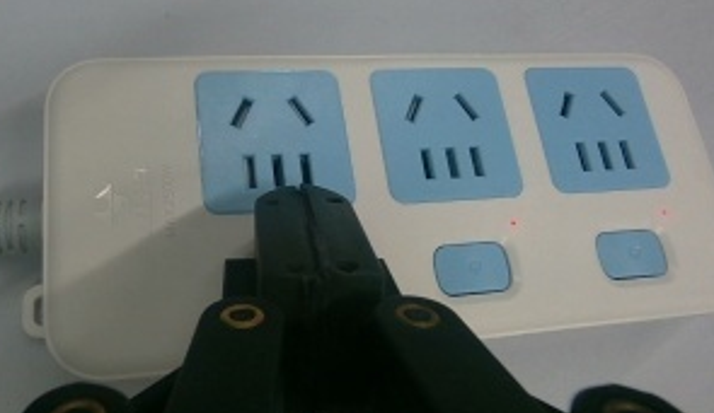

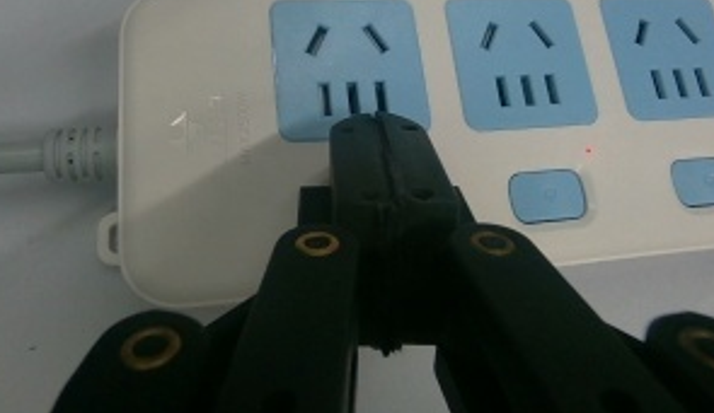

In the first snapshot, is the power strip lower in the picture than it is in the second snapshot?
yes
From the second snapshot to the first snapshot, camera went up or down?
up
